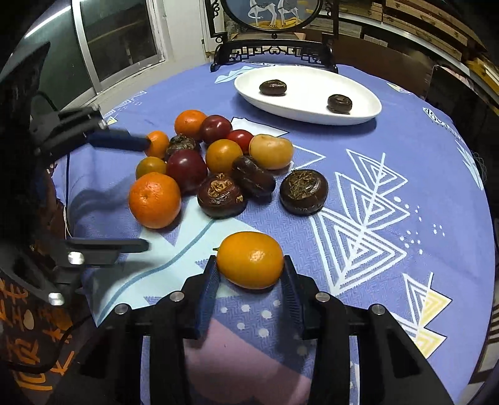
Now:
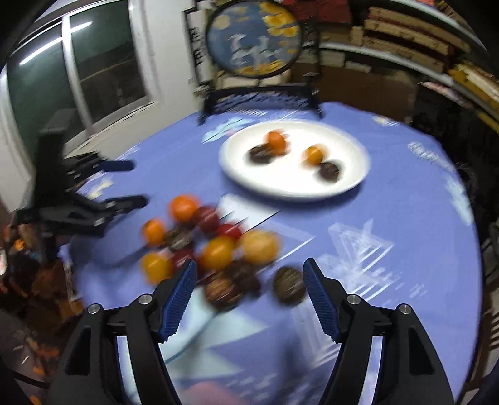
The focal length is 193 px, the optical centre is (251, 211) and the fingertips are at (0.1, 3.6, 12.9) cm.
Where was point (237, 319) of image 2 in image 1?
[240, 226]
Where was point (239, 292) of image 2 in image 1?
[245, 192]
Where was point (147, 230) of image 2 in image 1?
[151, 138]
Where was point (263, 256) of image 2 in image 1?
[274, 158]
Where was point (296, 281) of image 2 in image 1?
[311, 182]
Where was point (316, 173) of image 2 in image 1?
[330, 106]
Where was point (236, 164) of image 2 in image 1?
[249, 91]
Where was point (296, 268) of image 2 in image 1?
[311, 170]
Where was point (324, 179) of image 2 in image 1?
[337, 111]
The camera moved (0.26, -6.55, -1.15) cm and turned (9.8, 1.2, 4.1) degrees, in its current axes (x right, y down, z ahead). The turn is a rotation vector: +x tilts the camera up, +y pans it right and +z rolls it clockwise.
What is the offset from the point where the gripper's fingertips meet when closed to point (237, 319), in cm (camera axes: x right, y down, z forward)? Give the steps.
Match in image 1: (240, 226)
Lens distortion: too large to triangulate
Depth ≈ 16.6 cm
Right of the camera ≈ -1.3 cm
Down from the camera ≈ 10.5 cm
From the fingertips = (right, down, depth) - fingertips = (-1.3, 10.5, 16.6) - (0.1, 3.6, 12.9) = (-1.4, 6.9, 3.7) cm
Would the fingertips close on that exact spot? no
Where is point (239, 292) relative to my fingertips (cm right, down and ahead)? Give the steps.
Match in image 1: (245, 192)
Lens distortion: too large to triangulate
Depth ≈ 17.3 cm
Right of the camera ≈ -1.1 cm
Down from the camera ≈ 7.7 cm
From the fingertips = (right, down, depth) - fingertips = (-1.1, 7.7, 17.3) - (0.1, 3.6, 12.9) = (-1.2, 4.1, 4.4) cm
Would the fingertips close on that exact spot? no
